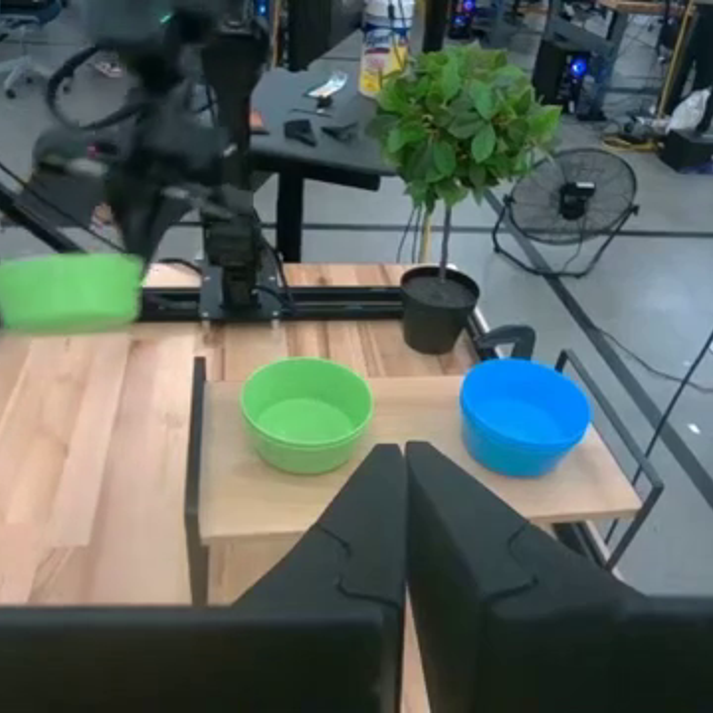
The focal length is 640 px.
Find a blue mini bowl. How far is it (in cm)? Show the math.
Position in the image: (521, 403)
Opposite edges: (464, 417), (591, 417)
Apparent size = 591 − 464 = 127 px
Actual size ≈ 11.4 cm
Distance from the camera = focal length × actual size ÷ apparent size = 640 × 11.4 ÷ 127 = 57.4 cm
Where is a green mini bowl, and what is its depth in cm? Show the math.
Position in the image: (305, 403)
Opposite edges: (244, 416), (369, 416)
Apparent size = 369 − 244 = 125 px
Actual size ≈ 11.4 cm
Distance from the camera = focal length × actual size ÷ apparent size = 640 × 11.4 ÷ 125 = 58.4 cm
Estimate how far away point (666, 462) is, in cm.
201.8
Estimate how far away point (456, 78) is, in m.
0.73
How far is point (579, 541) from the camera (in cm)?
62.6
